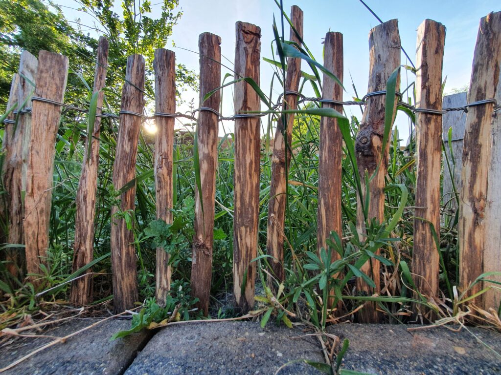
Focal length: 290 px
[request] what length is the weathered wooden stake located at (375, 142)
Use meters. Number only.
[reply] 0.520
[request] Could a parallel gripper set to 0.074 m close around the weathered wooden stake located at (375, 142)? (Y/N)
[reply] Y
